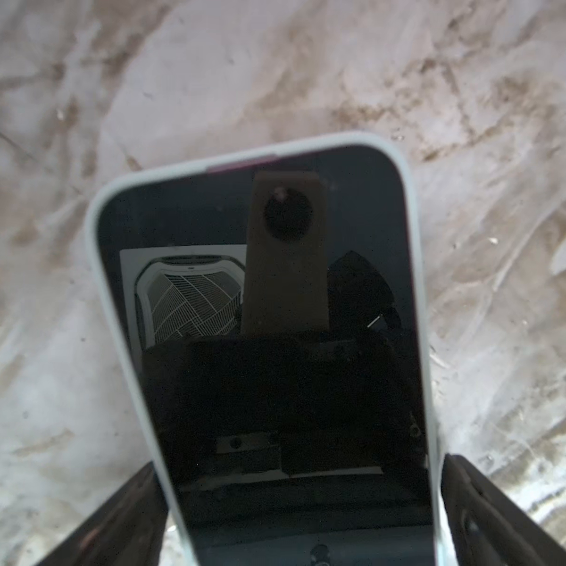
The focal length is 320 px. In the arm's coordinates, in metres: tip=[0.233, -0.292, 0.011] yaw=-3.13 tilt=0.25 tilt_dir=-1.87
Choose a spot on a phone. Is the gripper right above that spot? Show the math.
Phone: at (253, 437)
Going straight down, the gripper lands at: (302, 482)
Gap right in the picture ~ -0.013 m
Gap up in the picture ~ 0.017 m
Picture right, in the arm's axes = (cos(yaw), sin(yaw)) = (cos(-3.13), sin(-3.13)) = (-1.000, -0.012)
Picture up, in the arm's axes = (-sin(yaw), cos(yaw)) = (0.012, -1.000)
Move = gap right * picture right + gap up * picture up = -0.013 * (-1.000, -0.012) + 0.017 * (0.012, -1.000) = (0.013, -0.017) m
Target = tip + move = (0.233, -0.292) + (0.013, -0.017) = (0.246, -0.309) m
Length of the move = sqrt(0.013**2 + (-0.017)**2) = 0.021 m
Lined up (within 0.02 m)? 0.021 >= 0.02, so no
